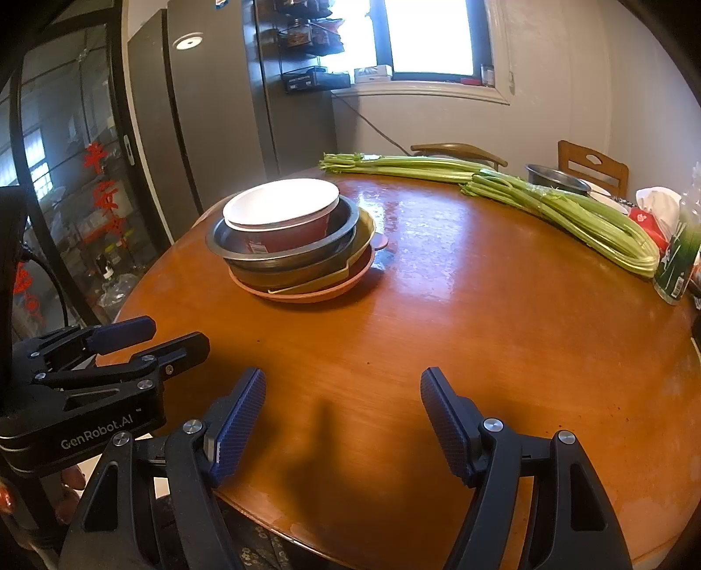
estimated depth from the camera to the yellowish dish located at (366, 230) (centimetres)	25.9
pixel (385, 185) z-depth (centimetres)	51.4
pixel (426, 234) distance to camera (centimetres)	34.1
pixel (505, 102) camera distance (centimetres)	87.8
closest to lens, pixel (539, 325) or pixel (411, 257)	pixel (539, 325)
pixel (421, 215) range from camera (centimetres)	38.8
